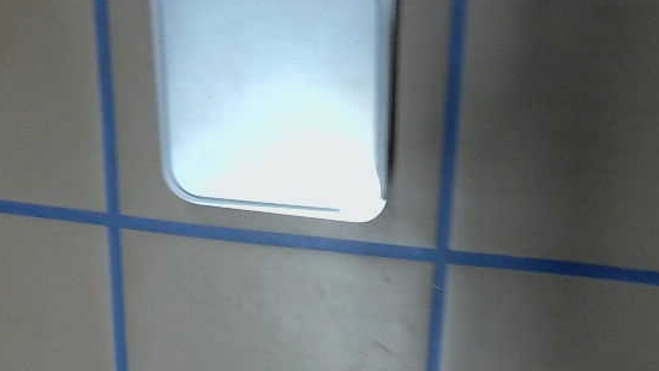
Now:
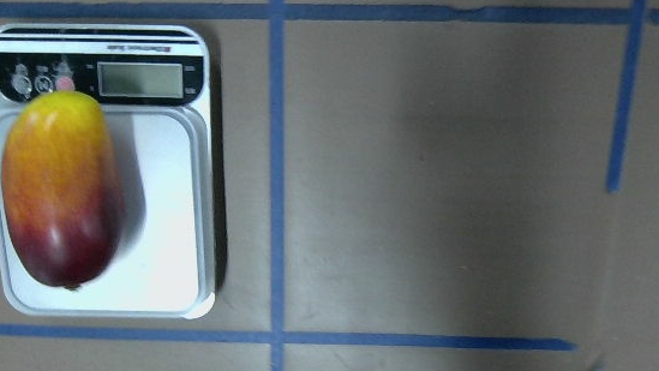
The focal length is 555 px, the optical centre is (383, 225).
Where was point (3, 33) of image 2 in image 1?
out of view
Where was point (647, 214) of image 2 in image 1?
out of view
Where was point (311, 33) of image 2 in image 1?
out of view
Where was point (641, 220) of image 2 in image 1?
out of view
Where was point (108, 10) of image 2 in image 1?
out of view
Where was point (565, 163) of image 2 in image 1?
out of view
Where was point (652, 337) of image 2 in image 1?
out of view
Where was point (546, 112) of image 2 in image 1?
out of view
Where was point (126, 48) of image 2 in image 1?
out of view
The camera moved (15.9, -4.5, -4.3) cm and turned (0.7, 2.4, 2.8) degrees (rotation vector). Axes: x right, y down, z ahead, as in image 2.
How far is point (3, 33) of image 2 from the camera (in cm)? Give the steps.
In image 1: out of view, so can't triangulate
Depth by eye ~ 37.0 cm
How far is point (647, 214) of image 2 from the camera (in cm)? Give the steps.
In image 1: out of view, so can't triangulate
Depth by eye ~ 40.9 cm
